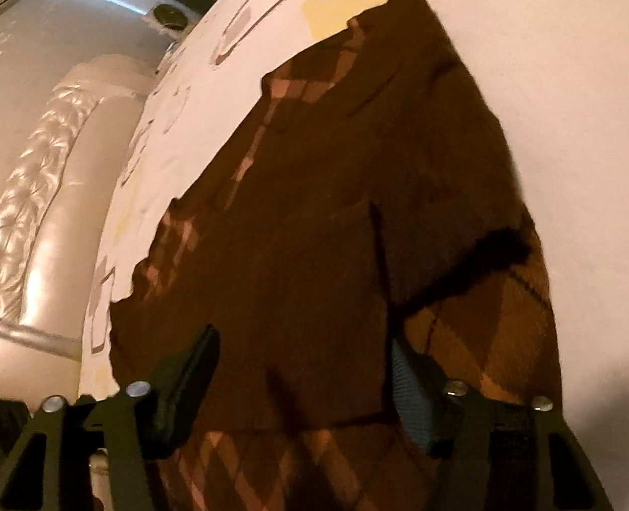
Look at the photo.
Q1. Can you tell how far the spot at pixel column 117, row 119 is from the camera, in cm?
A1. ~116.1 cm

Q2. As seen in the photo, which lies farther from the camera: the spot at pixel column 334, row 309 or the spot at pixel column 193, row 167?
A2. the spot at pixel column 193, row 167

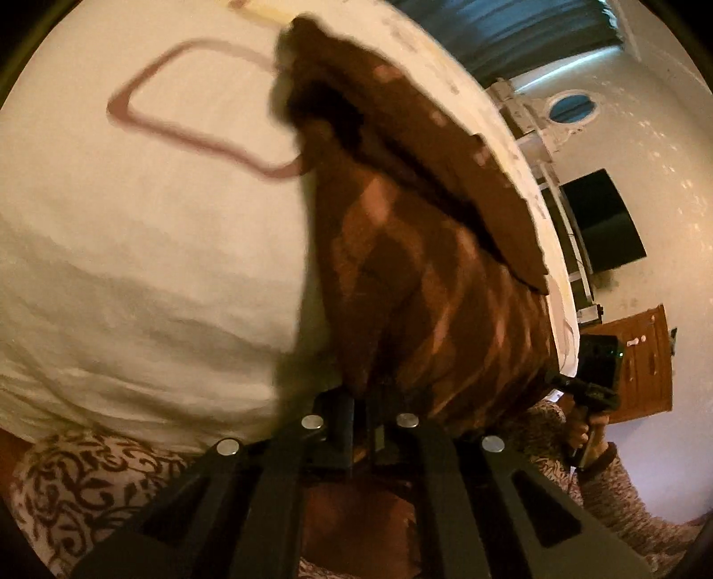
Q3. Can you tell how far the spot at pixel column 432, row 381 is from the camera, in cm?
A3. ~13.1 cm

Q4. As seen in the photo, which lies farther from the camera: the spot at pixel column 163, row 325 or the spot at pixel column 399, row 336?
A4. the spot at pixel column 399, row 336

